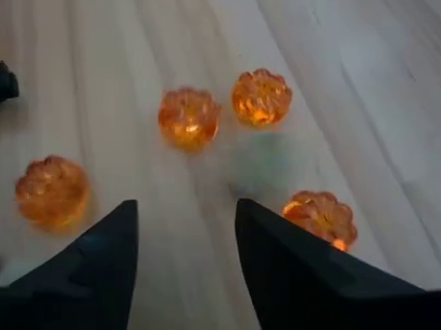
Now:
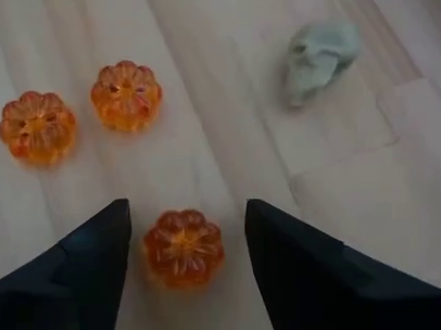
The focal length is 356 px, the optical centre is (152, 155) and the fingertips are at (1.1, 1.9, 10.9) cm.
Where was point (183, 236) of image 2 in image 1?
[320, 214]
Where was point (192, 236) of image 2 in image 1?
[329, 215]
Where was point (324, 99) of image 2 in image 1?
[425, 117]
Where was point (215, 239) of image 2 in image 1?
[348, 221]
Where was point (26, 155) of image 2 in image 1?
[179, 137]
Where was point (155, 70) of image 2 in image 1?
[285, 78]
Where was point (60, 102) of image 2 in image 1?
[210, 97]
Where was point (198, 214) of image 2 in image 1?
[333, 197]
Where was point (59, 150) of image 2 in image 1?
[207, 135]
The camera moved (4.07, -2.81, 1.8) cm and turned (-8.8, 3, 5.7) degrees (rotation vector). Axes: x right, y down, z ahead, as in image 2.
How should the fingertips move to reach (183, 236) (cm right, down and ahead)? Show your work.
In image 1: (320, 214)
Lens distortion: small
Corrected for the turn = (320, 214) rotated by (8.8, -3, -5.7) degrees = (298, 143)
Parallax in x = 298 - 183 = 115 px
Pixels from centre = 298 - 152 = 146 px
Depth = (focal length · move right - pixels from centre · move ahead) / parallax = (356 · 4.07 - 146 · 1.8) / 115 = (1448.92 - 262.8) / 115 = 1186.12 / 115 = 10.3 cm
Right of the camera = (x - centre x) · depth / focal length = (183 - 152) · 10.3 / 356 = 0.9 cm
Down from the camera = (y - centre y) · depth / focal length = (236 - 155) · 10.3 / 356 = 2.3 cm
From the fingertips = (right, down, depth) - fingertips = (0.9, 2.3, 10.3) - (1.1, 1.9, 10.9) = (-0.2, 0.4, -0.6) cm
Between the fingers? yes
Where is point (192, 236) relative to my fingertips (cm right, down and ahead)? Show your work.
In image 1: (329, 215)
Lens distortion: small
Corrected for the turn = (329, 215) rotated by (8.8, -3, -5.7) degrees = (307, 143)
Parallax in x = 307 - 192 = 115 px
Pixels from centre = 307 - 152 = 155 px
Depth = (focal length · move right - pixels from centre · move ahead) / parallax = (356 · 4.07 - 155 · 1.8) / 115 = (1448.92 - 279) / 115 = 1169.92 / 115 = 10.2 cm
Right of the camera = (x - centre x) · depth / focal length = (192 - 152) · 10.2 / 356 = 1.1 cm
Down from the camera = (y - centre y) · depth / focal length = (236 - 155) · 10.2 / 356 = 2.3 cm
From the fingertips = (right, down, depth) - fingertips = (1.1, 2.3, 10.2) - (1.1, 1.9, 10.9) = (0.0, 0.4, -0.7) cm
Between the fingers? yes
